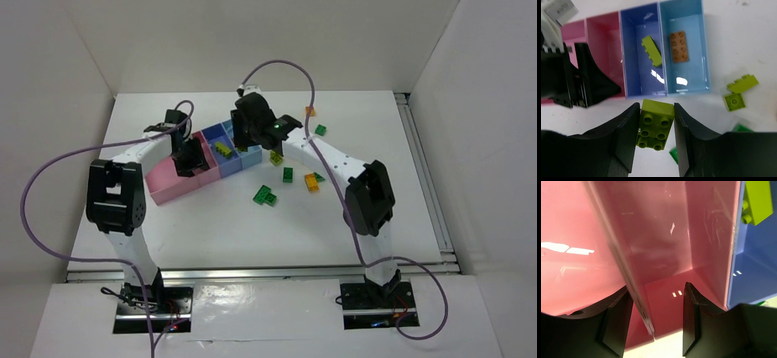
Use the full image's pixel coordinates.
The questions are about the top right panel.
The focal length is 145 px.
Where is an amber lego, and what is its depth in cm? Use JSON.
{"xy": [679, 46], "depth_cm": 30.0}
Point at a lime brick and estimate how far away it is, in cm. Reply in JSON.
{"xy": [655, 127], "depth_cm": 13.2}
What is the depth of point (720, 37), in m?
0.296
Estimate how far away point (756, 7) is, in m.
0.281
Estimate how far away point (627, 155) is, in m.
0.095
